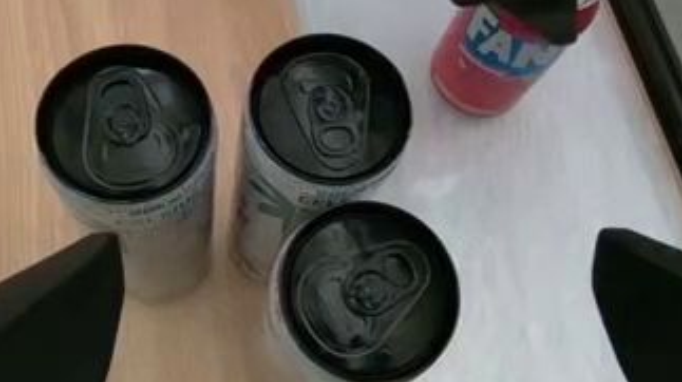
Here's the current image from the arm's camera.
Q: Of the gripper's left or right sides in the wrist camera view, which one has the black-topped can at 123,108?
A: Left
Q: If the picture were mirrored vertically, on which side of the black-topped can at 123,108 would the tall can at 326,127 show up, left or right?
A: Right
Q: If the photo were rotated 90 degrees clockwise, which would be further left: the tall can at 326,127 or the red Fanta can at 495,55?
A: The tall can
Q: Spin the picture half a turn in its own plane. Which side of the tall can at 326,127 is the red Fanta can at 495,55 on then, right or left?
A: Left
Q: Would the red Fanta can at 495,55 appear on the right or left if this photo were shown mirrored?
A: Left
